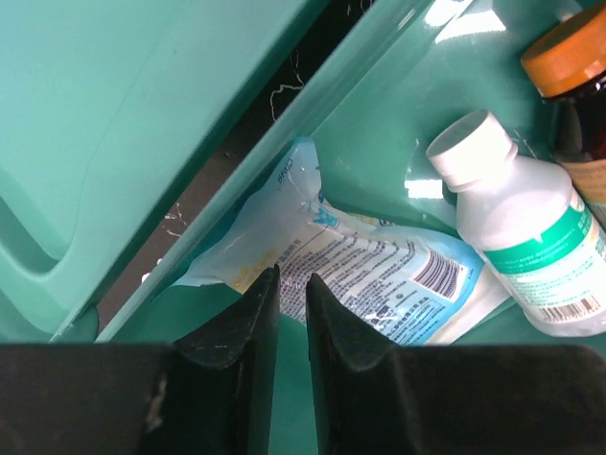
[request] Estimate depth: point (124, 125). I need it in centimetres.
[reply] 9.0
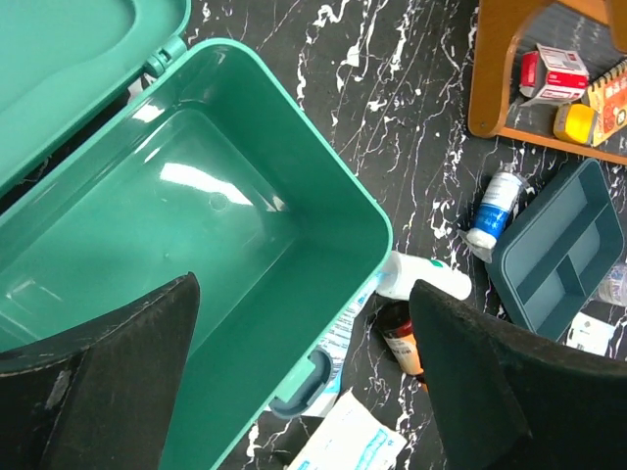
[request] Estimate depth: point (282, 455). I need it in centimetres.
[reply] 35.9
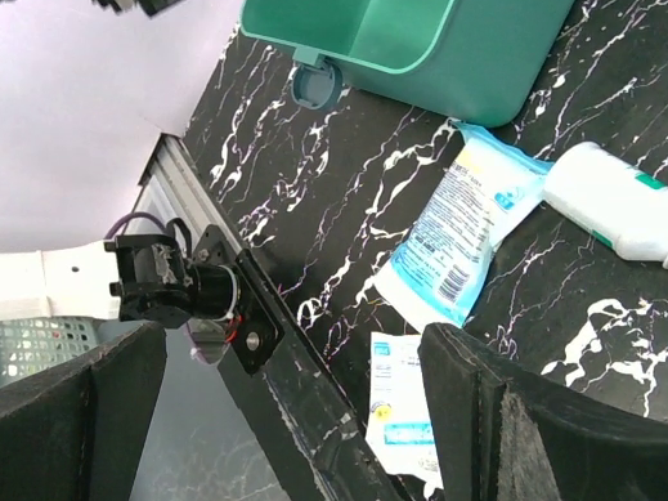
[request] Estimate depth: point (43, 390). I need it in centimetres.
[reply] 8.7
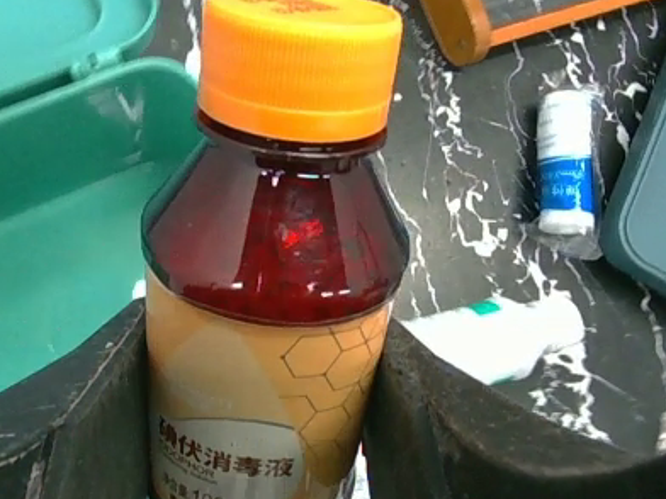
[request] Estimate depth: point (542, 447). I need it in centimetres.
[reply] 7.1
